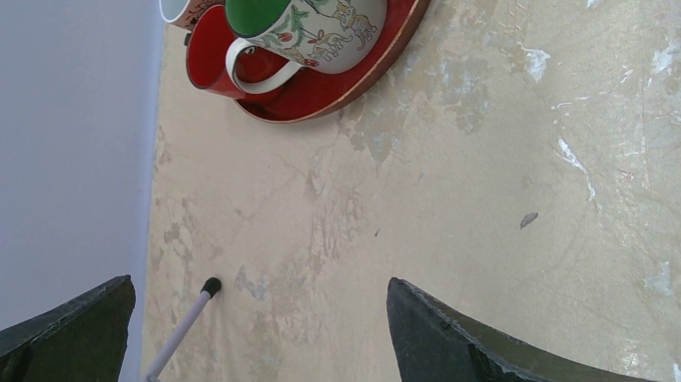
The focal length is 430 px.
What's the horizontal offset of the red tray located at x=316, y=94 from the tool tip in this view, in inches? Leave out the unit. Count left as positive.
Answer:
-1.7
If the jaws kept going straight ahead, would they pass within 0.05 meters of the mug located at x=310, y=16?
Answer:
Yep
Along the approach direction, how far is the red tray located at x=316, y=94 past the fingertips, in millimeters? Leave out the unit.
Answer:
308
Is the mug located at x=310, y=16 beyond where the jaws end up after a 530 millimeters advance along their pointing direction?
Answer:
Nope
